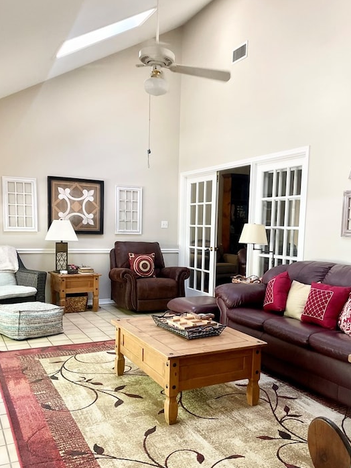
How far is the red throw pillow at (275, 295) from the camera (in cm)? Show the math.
Opposite edges: (284, 271), (275, 313)
Real size ≈ 38.7 cm
Size in the image = √((284 - 275)² + (313 - 271)²) = 43 px
Focal length ≈ 410 px
Distance from the camera = focal length · real size / size in the image = 410 · 38.7 / 43 = 369.0 cm
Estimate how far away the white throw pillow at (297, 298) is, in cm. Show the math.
Opposite edges: (301, 283), (291, 318)
Real size ≈ 31.9 cm
Size in the image = √((301 - 291)² + (318 - 283)²) = 36 px
Distance from the camera = focal length · real size / size in the image = 410 · 31.9 / 36 = 363.3 cm
